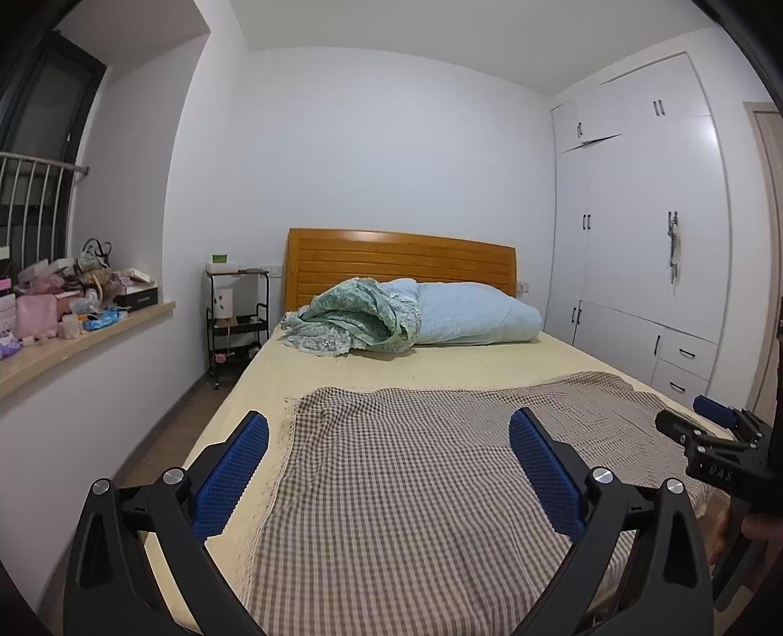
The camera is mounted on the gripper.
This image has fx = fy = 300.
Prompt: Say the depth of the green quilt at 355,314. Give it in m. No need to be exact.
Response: 1.27

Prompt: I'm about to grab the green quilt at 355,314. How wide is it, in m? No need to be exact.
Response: 0.29

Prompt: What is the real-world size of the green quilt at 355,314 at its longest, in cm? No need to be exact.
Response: 65

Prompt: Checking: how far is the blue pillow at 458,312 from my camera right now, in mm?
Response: 1531

